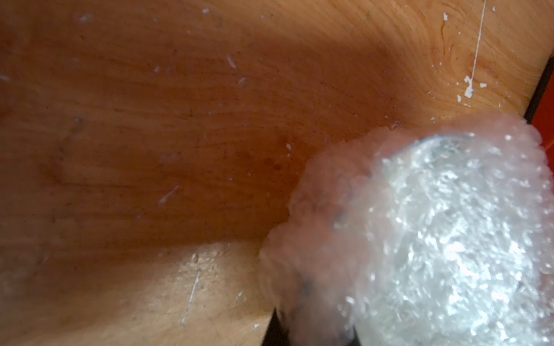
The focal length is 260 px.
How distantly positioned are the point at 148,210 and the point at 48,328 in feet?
0.15

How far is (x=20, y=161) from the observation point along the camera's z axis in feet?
0.28

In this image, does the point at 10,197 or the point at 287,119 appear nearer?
the point at 10,197

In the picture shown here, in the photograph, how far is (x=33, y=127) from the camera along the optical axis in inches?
3.29

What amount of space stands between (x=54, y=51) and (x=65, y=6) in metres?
0.01

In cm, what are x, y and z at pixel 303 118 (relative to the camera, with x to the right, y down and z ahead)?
(1.3, -2.4, 12.2)

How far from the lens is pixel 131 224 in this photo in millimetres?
101

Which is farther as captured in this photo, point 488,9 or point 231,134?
point 488,9

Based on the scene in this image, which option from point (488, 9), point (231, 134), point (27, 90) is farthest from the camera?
point (488, 9)

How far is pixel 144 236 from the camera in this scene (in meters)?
0.10

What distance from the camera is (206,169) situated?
10.8 cm

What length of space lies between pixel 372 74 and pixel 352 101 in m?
0.02

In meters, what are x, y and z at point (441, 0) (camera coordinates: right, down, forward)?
(0.103, -0.101, 0.147)

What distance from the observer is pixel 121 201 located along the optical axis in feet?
0.32

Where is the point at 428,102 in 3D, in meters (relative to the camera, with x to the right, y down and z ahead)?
(0.100, -0.044, 0.160)

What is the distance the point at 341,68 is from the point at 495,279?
0.352ft

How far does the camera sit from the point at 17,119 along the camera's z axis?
0.268 feet

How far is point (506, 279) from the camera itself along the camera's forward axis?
3.80 inches

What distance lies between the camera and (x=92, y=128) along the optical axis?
0.09 metres

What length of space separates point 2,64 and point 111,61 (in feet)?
0.08

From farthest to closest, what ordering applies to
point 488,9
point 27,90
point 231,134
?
point 488,9 > point 231,134 > point 27,90

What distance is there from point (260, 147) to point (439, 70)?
13.3 cm
